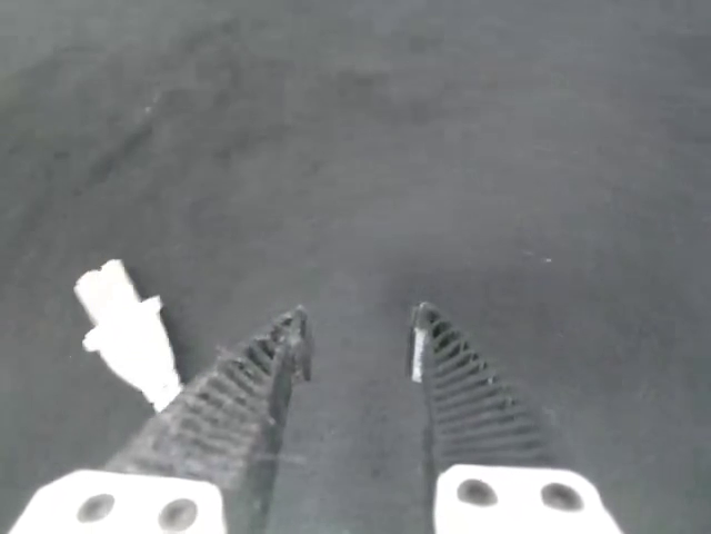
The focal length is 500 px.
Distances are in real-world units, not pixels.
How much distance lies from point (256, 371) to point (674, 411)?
13.5 cm

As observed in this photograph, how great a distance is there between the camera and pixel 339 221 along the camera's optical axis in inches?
6.14

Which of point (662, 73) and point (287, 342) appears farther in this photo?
point (662, 73)

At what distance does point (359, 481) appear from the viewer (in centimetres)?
16.1

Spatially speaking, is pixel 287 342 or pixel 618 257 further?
pixel 618 257

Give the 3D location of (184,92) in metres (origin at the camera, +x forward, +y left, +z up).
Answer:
(0.154, 0.050, 0.051)

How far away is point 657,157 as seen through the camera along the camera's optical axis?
0.154m

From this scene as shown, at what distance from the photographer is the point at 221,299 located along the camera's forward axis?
158 mm

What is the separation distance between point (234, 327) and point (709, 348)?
0.484 ft

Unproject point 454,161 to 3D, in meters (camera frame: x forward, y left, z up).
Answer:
(0.155, -0.032, 0.030)

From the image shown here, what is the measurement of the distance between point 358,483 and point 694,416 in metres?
0.107

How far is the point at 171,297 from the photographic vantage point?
15.8 cm

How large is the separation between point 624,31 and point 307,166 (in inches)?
4.08

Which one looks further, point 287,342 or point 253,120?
point 253,120

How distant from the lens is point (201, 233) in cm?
15.7

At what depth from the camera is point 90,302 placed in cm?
15.7

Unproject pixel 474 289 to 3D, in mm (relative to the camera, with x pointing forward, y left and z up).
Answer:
(156, -39, -9)

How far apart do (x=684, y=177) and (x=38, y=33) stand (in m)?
0.201

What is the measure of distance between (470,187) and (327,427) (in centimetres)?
8.7

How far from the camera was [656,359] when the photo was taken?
0.515 feet

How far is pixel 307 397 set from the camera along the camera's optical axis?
0.523ft
